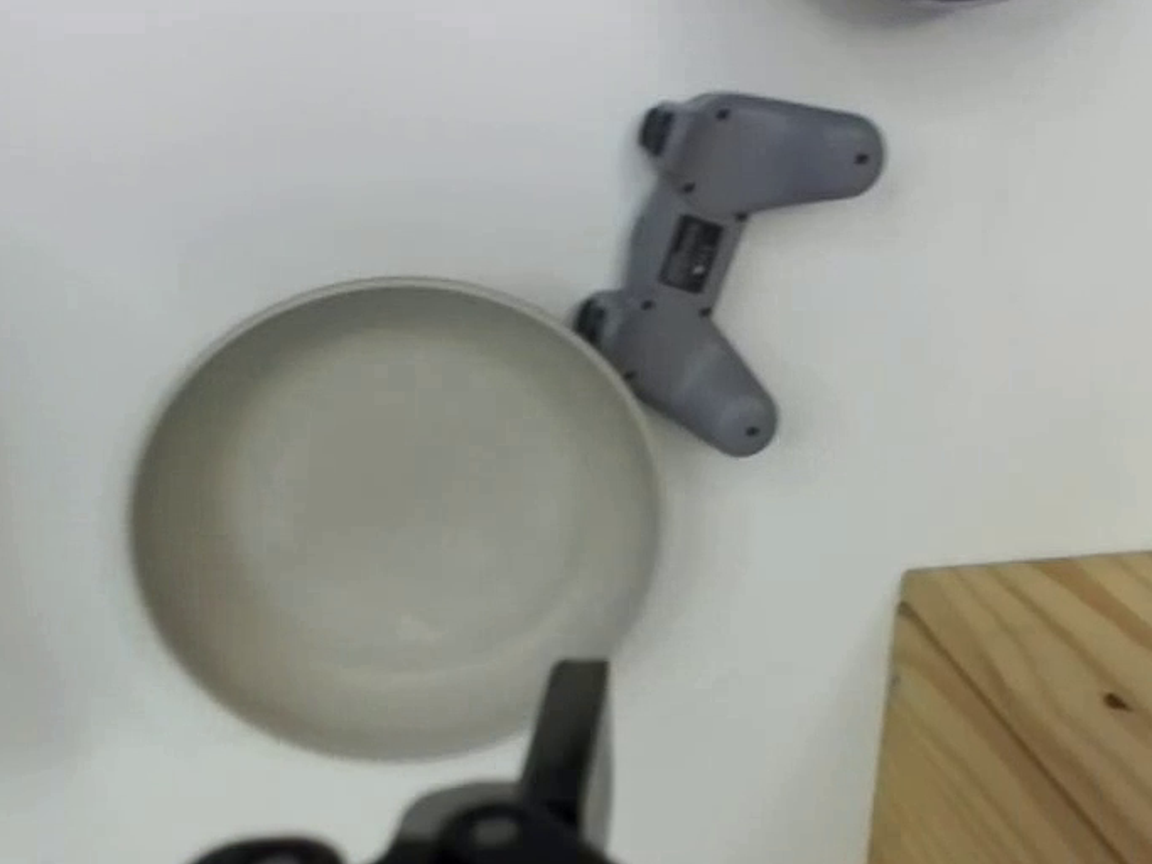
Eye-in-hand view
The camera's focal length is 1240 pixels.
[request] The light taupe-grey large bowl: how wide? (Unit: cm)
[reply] around 21.4 cm
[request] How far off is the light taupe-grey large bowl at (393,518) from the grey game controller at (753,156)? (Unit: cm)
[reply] around 21.9 cm
